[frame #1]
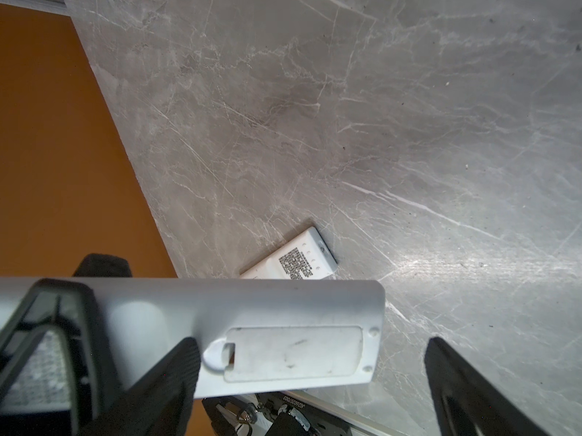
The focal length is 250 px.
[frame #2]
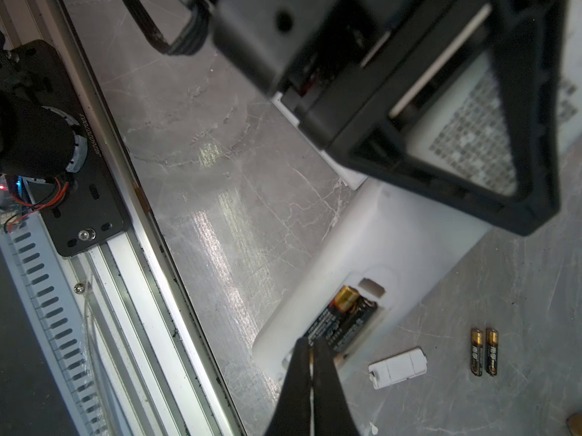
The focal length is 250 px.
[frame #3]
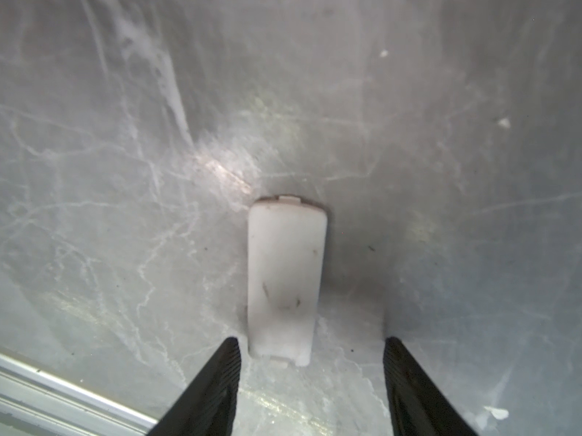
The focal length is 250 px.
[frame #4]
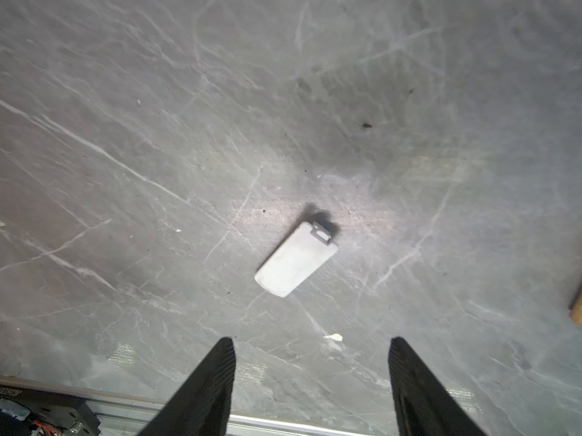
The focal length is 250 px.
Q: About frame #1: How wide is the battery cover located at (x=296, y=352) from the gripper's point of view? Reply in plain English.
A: My estimate is 0.9 inches.
